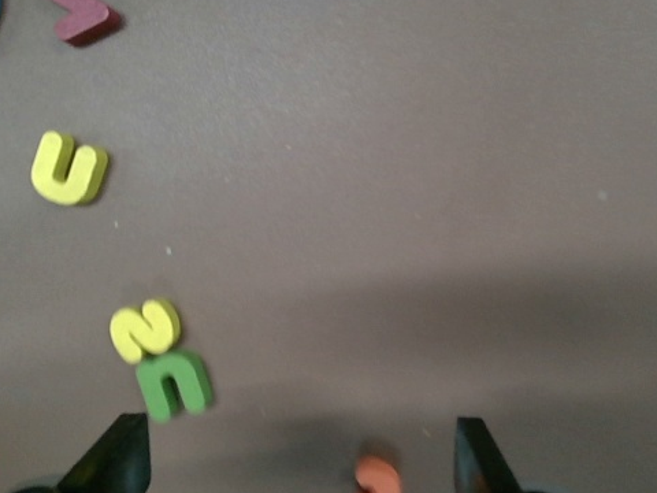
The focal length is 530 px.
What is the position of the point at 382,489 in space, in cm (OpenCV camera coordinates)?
(2.0, 8.9, 19.4)

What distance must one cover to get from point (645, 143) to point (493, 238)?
0.062 meters

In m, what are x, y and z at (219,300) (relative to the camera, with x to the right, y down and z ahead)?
(-0.042, 0.021, 0.205)

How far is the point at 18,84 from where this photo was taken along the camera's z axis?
20.5 centimetres

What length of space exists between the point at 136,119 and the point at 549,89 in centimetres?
15.2

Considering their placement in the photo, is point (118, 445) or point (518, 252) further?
point (518, 252)

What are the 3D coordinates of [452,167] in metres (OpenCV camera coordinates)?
(0.045, -0.028, 0.189)

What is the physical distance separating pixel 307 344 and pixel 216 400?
4.3cm

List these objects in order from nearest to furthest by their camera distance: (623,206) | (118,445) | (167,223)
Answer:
(118,445) → (623,206) → (167,223)

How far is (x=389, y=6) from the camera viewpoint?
0.610 feet

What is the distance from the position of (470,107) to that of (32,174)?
169mm

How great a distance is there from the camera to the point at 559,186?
0.609ft

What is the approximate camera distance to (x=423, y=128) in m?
0.189

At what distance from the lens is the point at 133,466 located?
14.2 centimetres

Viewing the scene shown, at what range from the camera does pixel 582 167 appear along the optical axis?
0.603ft

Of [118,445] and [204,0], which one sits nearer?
[118,445]

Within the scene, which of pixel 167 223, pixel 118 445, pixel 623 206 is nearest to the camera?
pixel 118 445

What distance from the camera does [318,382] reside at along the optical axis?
0.204 meters

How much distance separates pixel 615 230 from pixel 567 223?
17 mm

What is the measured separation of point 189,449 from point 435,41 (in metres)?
0.182

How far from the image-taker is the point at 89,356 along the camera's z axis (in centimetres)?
21.4

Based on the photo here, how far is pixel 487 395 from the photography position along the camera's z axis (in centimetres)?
19.6
